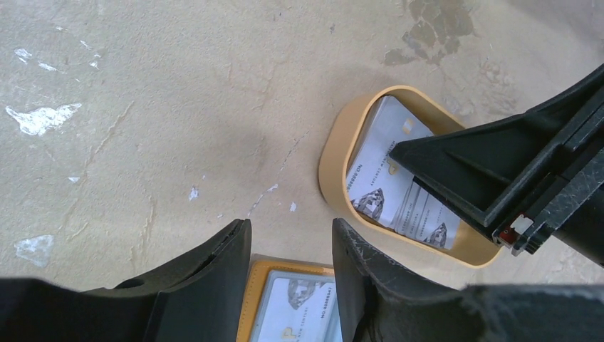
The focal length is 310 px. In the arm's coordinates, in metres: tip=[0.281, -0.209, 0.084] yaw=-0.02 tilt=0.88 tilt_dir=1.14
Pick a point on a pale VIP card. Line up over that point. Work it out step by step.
Pale VIP card: pixel (294, 317)
Where the gripper would land: (249, 205)
Error right in the image ≈ 0.032 m
Error up in the image ≈ -0.084 m
Image right, in the arm's axes = (cos(yaw), sin(yaw)) = (cos(-0.02), sin(-0.02)) = (1.000, -0.020)
Image up, in the arm's axes = (-sin(yaw), cos(yaw)) = (0.020, 1.000)
Move = error right * image right + error up * image up = 0.032 * (1.000, -0.020) + (-0.084) * (0.020, 1.000) = (0.030, -0.085) m
Target = tip + move = (0.281, -0.209) + (0.030, -0.085) = (0.311, -0.294) m
Length of the move = sqrt(0.030^2 + (-0.085)^2) = 0.090 m
Lined up before the move (within 0.02 m)? 0.090 >= 0.02, so no
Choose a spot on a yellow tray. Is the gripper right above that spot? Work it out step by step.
Yellow tray: pixel (472, 251)
Where the gripper would land: (249, 205)
Error right in the image ≈ 0.199 m
Error up in the image ≈ -0.050 m
Image right, in the arm's axes = (cos(yaw), sin(yaw)) = (cos(-0.02), sin(-0.02)) = (1.000, -0.020)
Image up, in the arm's axes = (-sin(yaw), cos(yaw)) = (0.020, 1.000)
Move = error right * image right + error up * image up = 0.199 * (1.000, -0.020) + (-0.050) * (0.020, 1.000) = (0.198, -0.054) m
Target = tip + move = (0.281, -0.209) + (0.198, -0.054) = (0.479, -0.263) m
Length of the move = sqrt(0.198^2 + (-0.054)^2) = 0.205 m
Lined up (within 0.02 m)? 0.205 >= 0.02, so no
